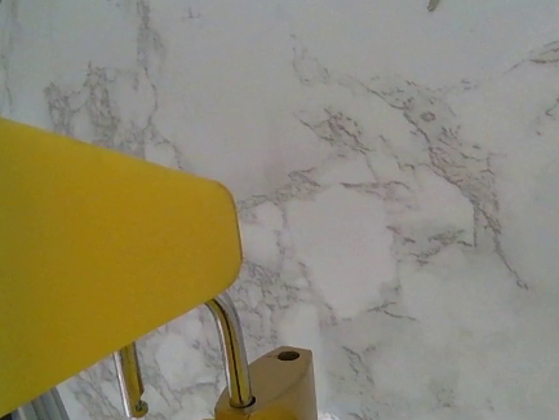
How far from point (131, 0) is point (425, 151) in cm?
24.2

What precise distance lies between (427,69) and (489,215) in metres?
0.064

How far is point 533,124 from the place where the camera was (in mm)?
172

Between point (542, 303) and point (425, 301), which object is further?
point (425, 301)

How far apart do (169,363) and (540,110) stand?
0.188m

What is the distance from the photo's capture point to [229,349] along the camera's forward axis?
85mm

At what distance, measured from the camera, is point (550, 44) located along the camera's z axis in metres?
0.176

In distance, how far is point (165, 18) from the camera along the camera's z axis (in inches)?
12.32

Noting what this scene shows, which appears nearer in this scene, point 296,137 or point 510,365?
point 510,365

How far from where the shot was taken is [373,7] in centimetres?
22.3

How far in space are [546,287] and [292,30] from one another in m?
0.161

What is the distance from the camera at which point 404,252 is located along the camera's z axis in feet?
0.610

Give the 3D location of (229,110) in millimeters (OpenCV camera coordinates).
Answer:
(-25, -50, 260)

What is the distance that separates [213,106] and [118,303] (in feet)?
0.716

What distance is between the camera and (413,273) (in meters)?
0.182

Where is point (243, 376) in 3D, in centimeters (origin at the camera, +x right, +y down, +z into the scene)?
(-0.6, 2.9, 8.6)

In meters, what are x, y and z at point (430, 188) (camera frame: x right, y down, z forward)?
(0.055, -0.008, 0.187)

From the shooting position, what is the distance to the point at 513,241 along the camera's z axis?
166 mm

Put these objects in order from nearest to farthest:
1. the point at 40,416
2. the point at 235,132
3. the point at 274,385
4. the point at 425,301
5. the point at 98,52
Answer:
the point at 274,385
the point at 425,301
the point at 235,132
the point at 40,416
the point at 98,52

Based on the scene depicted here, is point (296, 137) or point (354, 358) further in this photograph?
point (296, 137)

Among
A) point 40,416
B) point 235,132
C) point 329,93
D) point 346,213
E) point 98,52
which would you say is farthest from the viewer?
point 98,52

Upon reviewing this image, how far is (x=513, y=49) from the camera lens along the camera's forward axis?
0.601 ft

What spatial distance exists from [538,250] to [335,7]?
140mm
